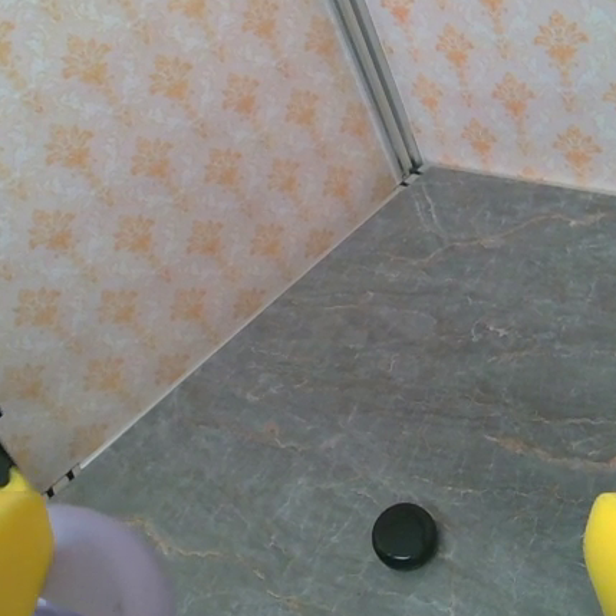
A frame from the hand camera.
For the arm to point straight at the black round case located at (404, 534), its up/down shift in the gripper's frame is 25.6 cm down.
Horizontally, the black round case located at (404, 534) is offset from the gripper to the right.
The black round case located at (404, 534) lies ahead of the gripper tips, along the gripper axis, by 22.8 cm.
